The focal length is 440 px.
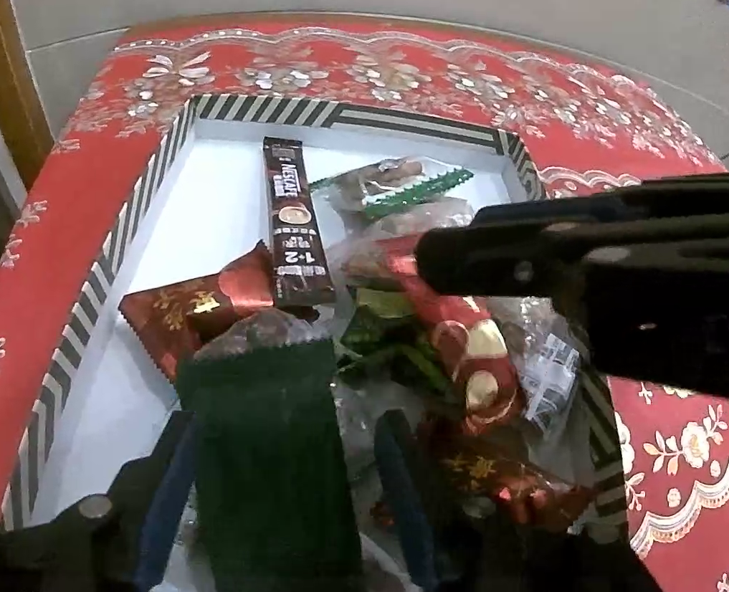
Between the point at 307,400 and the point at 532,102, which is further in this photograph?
the point at 532,102

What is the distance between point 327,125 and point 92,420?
0.728 ft

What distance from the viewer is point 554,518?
0.133 meters

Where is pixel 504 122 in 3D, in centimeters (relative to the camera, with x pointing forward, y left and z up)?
(36.4, -13.2, 15.4)

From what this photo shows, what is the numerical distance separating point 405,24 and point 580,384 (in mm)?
509

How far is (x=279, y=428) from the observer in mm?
118

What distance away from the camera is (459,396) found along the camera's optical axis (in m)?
0.155

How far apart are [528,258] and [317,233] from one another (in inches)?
5.34

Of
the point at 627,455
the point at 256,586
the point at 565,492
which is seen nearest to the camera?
the point at 256,586

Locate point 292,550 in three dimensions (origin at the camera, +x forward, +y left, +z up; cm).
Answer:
(10.9, 1.8, -7.2)

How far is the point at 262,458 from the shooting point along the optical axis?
0.116m

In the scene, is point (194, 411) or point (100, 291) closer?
point (194, 411)

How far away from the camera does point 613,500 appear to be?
0.142 meters

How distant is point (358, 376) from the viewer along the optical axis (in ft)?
0.571

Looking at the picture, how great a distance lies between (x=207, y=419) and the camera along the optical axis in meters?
0.121

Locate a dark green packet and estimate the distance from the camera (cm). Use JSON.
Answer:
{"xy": [273, 473], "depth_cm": 11.6}

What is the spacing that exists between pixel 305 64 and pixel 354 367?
1.061ft

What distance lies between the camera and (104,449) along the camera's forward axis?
0.146m

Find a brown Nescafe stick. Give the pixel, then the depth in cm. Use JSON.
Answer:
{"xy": [294, 223], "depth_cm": 21.0}
